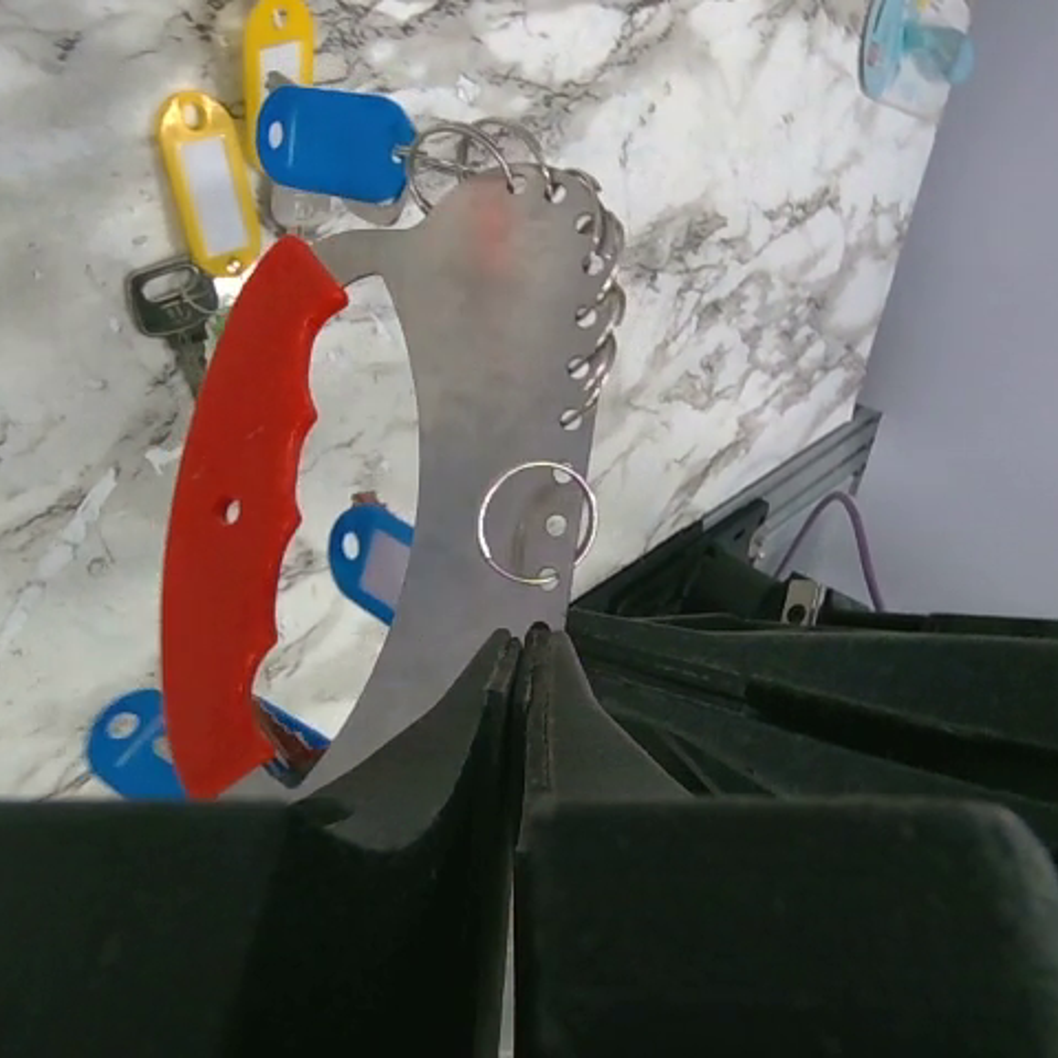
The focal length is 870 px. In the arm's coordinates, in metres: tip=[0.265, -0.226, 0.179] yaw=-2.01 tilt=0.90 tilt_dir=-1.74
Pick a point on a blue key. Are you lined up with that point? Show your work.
Blue key: at (327, 142)
Spot straight below the gripper: (293, 508)
Offset right in the picture ≈ 0.065 m
Offset up in the picture ≈ 0.052 m
Picture right, in the arm's axes = (cos(yaw), sin(yaw)) = (cos(-2.01), sin(-2.01)) = (-0.425, -0.905)
Picture up, in the arm's axes = (-sin(yaw), cos(yaw)) = (0.905, -0.425)
Move = offset right × picture right + offset up × picture up = 0.065 × (-0.425, -0.905) + 0.052 × (0.905, -0.425) = (0.019, -0.081) m
Goal = tip + move = (0.265, -0.226) + (0.019, -0.081) = (0.284, -0.307) m
Length of the move = √(0.019² + (-0.081)²) = 0.083 m
Lined up (within 0.02 m)? 0.083 ≥ 0.02, so no
